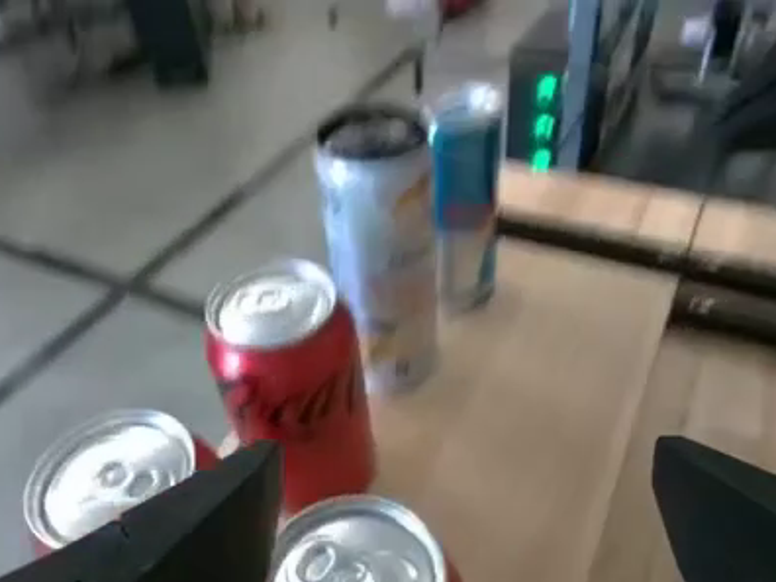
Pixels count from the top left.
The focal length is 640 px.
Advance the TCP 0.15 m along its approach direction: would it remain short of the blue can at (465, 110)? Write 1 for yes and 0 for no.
1

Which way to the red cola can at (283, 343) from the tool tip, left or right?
Left

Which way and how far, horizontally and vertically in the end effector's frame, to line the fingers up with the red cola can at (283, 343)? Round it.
6 cm to the left, then 2 cm down

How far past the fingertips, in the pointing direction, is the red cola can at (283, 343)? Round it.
About 13 cm

